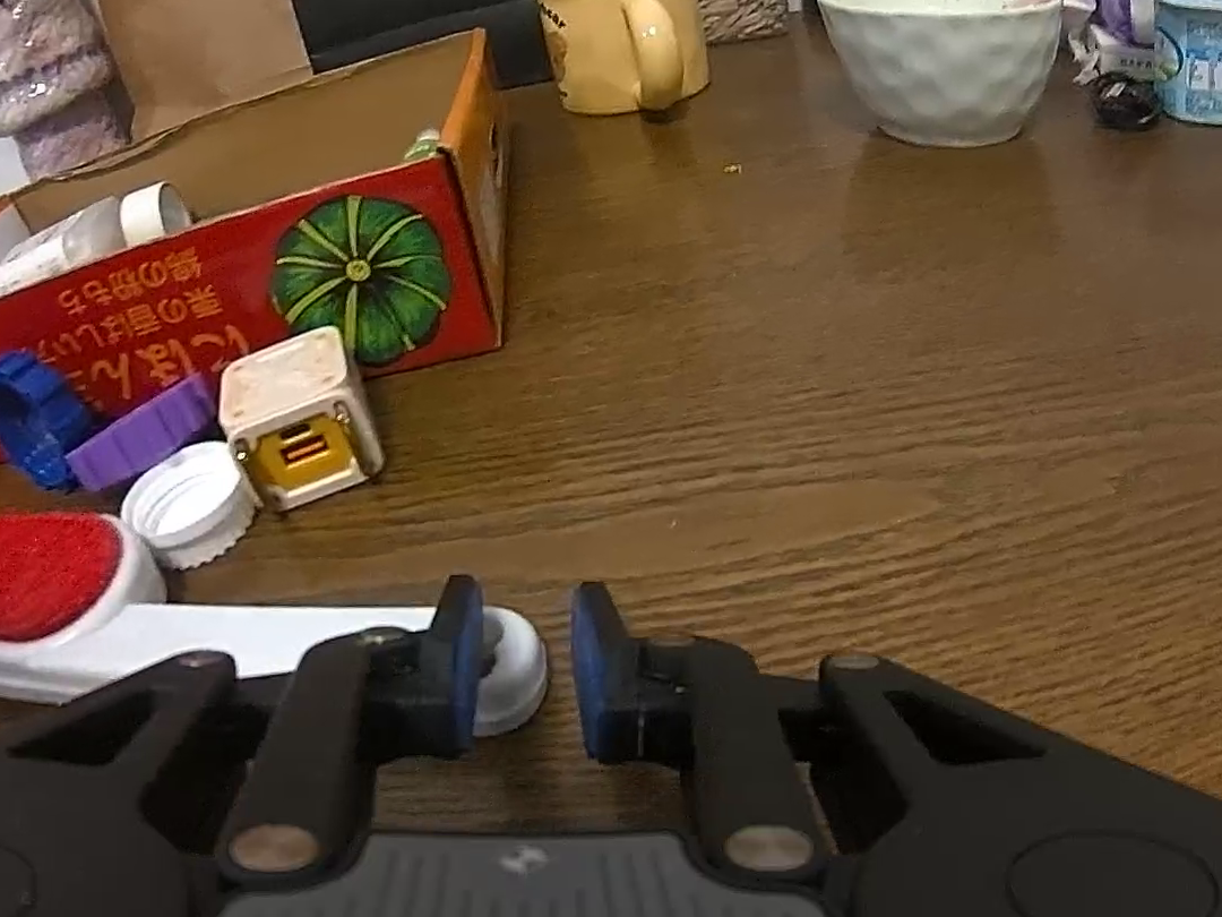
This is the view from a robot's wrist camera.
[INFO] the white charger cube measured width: 4cm
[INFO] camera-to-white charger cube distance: 22cm
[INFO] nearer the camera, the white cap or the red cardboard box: the white cap
